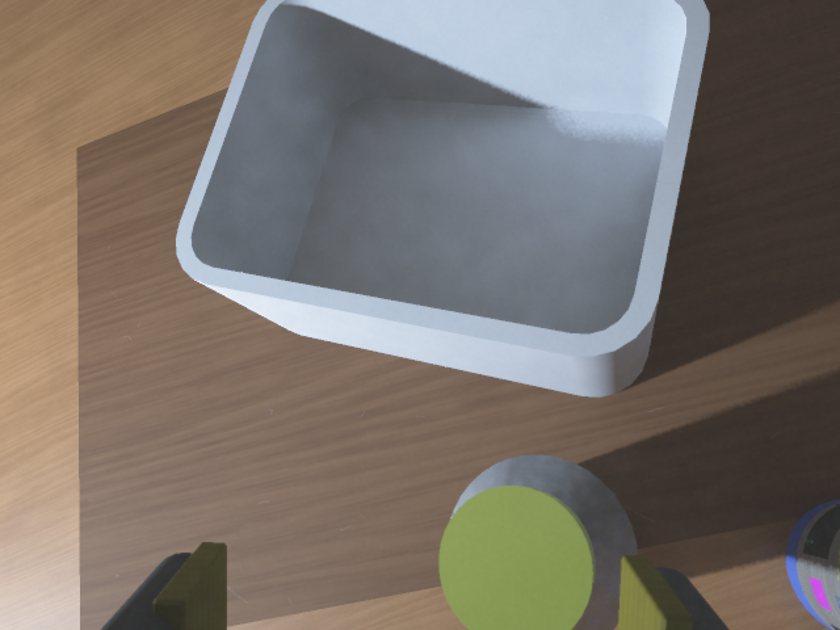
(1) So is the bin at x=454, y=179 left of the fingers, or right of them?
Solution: right
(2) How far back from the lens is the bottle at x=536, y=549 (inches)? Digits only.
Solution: 4.8
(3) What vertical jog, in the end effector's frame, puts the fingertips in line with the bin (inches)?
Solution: 3.9 up
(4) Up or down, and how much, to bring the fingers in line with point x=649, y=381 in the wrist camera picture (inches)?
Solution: 0.5 up
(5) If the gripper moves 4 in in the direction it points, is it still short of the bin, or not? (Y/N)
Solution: Y
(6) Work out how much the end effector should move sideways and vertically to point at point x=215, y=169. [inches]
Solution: 3.3 to the left, then 3.8 up
